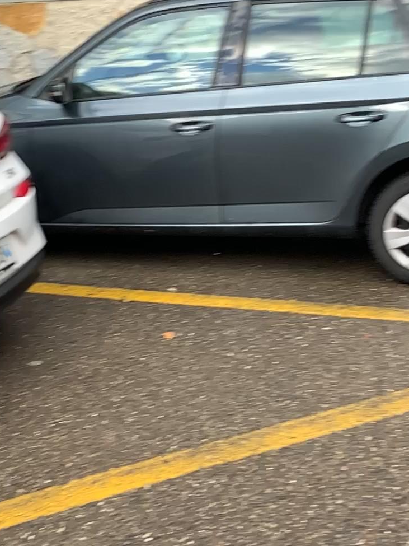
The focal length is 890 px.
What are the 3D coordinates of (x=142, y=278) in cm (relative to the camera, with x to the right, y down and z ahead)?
(-33, 3, 468)

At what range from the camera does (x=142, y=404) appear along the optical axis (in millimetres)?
3396

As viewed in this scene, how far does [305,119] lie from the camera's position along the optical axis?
4408mm

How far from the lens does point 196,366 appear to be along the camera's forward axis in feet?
12.1

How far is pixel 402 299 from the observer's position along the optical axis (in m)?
4.25

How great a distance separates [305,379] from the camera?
3.53 meters

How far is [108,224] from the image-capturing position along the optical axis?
4.85m

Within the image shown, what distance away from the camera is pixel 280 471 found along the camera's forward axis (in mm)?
2906

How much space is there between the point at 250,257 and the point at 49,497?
233 cm

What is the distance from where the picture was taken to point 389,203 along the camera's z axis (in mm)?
4375

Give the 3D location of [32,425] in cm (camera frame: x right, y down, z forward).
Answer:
(-63, 56, 327)

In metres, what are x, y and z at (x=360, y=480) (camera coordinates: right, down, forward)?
(0.49, 0.65, 2.83)

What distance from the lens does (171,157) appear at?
179 inches
